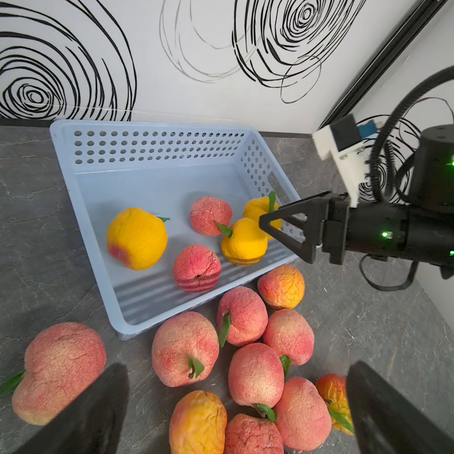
If this photo were printed on thin paper and viewed through the back against a light, would the red peach near 66,356 appear to the right or left of the pink peach near 197,267?
[A] right
[B] left

A

From the camera, which is not to the left of the other, the pink peach near 197,267 or the red peach near 66,356?
[A] the red peach
[B] the pink peach

B

When a scanner sweeps this picture from top to bottom, does it reach the red peach near 66,356 later than the pink peach near 197,267?
[A] yes
[B] no

A

If the two were slid sideways, each keeping its distance from the camera, until they overlapped in the picture, which of the red peach near 66,356 or the pink peach near 197,267 would be on top?
[A] the red peach
[B] the pink peach

A

